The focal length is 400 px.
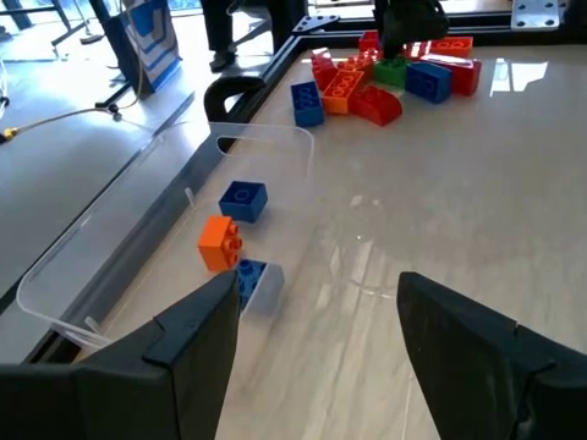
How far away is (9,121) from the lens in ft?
8.850

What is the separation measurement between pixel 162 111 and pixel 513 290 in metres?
2.487

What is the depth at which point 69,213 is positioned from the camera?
1.860 m

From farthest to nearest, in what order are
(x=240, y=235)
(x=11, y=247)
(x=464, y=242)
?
(x=11, y=247)
(x=240, y=235)
(x=464, y=242)

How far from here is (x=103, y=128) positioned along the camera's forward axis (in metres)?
2.406

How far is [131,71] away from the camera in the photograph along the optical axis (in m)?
2.619

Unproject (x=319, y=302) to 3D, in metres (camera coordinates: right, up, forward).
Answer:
(0.019, -0.061, 0.292)

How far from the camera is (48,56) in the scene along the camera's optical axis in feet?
11.483

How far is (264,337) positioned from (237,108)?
0.315 meters

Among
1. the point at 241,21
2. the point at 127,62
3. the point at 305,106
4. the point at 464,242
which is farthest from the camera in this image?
the point at 241,21

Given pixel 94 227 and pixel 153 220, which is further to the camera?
pixel 153 220

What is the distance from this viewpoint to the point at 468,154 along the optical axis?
382 mm

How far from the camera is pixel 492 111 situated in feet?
1.385

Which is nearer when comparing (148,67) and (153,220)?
(153,220)

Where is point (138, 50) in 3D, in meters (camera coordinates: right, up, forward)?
(-1.001, 1.092, 2.500)

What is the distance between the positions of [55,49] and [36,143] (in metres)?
1.602

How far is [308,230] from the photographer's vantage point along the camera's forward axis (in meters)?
0.344

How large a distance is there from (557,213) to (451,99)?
0.617 ft

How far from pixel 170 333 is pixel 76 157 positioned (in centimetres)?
250.9

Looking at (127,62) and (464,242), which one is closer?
(464,242)

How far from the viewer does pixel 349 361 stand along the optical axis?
0.848 ft

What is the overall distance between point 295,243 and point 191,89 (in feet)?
8.239

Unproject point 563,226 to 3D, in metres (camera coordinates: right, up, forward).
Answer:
(0.202, -0.005, 0.307)
